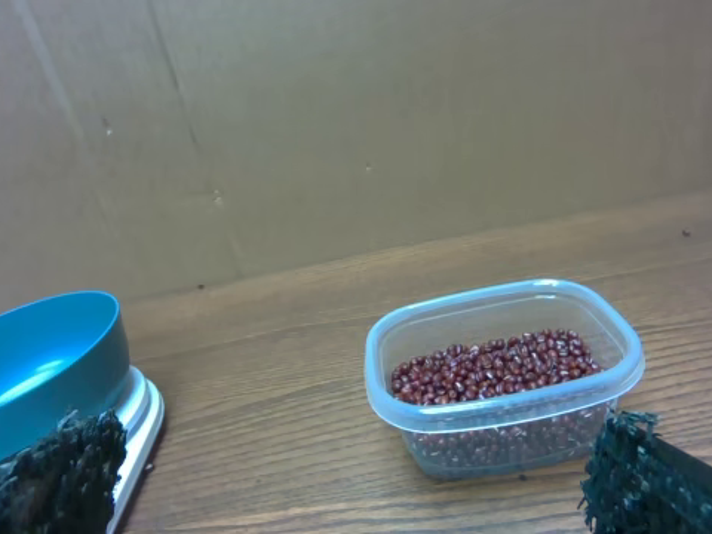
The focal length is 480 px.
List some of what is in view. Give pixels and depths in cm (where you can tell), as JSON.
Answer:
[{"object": "clear plastic tub", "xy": [503, 381]}, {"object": "white scale", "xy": [135, 423]}, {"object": "empty blue bowl", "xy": [2, 377], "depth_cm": 41.0}]

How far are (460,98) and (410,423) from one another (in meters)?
0.42

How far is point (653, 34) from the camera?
0.52 m

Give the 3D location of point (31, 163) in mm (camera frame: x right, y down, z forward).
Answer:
(-392, -125, 584)

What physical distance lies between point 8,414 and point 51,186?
0.39 metres

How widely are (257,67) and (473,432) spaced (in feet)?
1.48

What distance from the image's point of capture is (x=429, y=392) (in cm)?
30.4

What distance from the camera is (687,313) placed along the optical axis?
0.39 m

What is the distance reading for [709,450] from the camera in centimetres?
27.6

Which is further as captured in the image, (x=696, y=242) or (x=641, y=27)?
(x=641, y=27)

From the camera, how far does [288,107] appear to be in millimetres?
556

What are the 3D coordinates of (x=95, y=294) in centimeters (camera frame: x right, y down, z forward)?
(-22.4, 2.4, 41.6)

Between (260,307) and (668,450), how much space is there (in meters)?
0.52

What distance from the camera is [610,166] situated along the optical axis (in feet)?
1.93

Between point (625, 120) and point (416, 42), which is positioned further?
point (625, 120)

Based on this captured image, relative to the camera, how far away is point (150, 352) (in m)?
0.53

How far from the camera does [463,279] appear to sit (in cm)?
51.9

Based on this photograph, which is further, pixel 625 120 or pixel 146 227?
pixel 146 227
